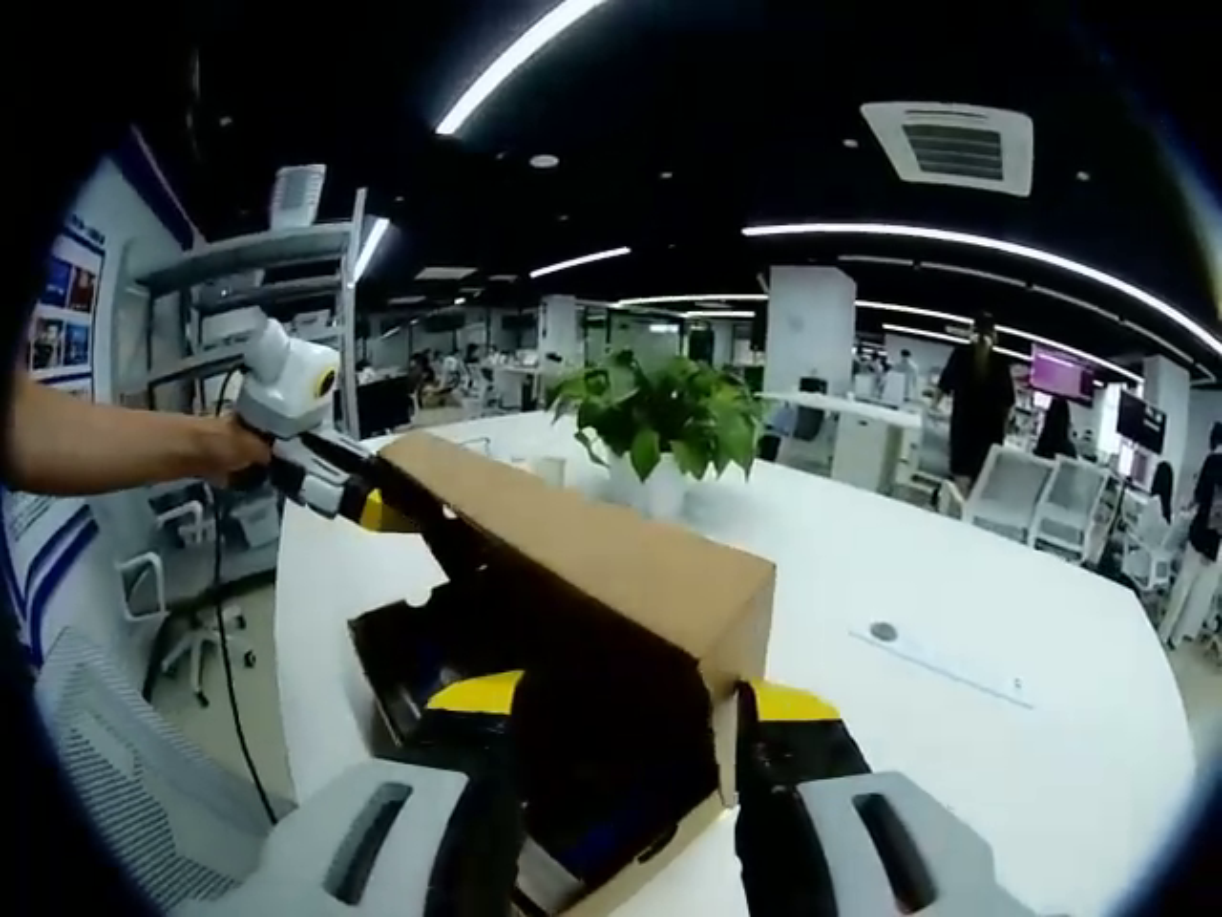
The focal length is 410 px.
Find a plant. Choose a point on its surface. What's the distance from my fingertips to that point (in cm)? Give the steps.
Where the fingertips would meet: at (662, 655), depth ≈ 12.8 cm
Plant: at (694, 411), depth ≈ 62.6 cm
Forward = object depth - fingertip depth = 62.6 - 12.8 = 49.8 cm
Right of the fingertips ≈ 9.2 cm
Down from the fingertips ≈ -17.9 cm
Distance = sqrt(forward^2 + right^2 + down^2) = sqrt(49.8^2 + 9.2^2 + (-17.9)^2) = 53.7 cm
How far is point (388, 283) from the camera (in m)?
4.94
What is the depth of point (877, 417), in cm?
258.4
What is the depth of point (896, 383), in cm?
444.2
